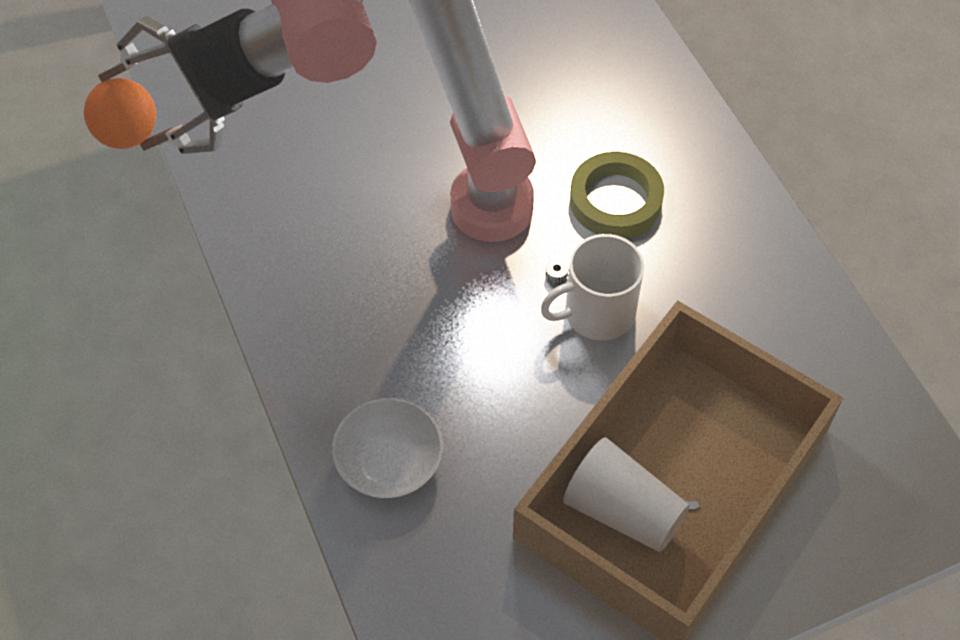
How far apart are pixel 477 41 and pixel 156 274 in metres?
1.210

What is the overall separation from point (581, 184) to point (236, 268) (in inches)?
16.29

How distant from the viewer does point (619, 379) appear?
1.399 m

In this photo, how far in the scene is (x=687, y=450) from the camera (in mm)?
1436

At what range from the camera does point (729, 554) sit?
129.8cm

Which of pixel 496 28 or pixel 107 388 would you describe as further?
pixel 107 388

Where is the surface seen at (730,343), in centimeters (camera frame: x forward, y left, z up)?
(142.8, -26.4, -2.5)

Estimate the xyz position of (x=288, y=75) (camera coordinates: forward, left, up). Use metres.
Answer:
(1.717, 0.243, 0.310)

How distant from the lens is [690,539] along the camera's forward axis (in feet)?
4.537

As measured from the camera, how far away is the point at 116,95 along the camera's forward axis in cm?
125.3

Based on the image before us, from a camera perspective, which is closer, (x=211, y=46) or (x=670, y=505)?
(x=211, y=46)

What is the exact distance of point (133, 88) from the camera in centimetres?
126.5

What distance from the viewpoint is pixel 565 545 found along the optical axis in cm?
130.8

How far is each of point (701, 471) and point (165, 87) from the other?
82.5 cm

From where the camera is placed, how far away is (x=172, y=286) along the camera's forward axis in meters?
2.363

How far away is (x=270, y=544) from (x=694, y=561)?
92.4 centimetres

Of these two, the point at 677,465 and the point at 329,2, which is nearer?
the point at 329,2
